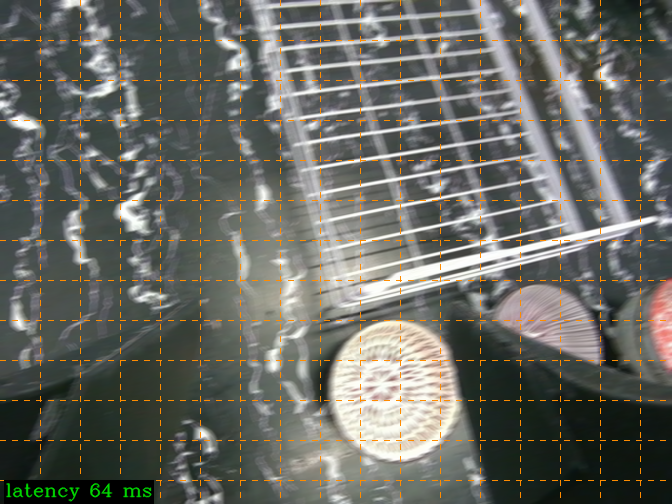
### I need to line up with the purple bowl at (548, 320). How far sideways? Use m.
0.221 m to the right.

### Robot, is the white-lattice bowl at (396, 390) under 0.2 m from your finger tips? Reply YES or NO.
NO.

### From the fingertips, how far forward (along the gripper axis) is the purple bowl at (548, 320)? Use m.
Around 0.133 m.

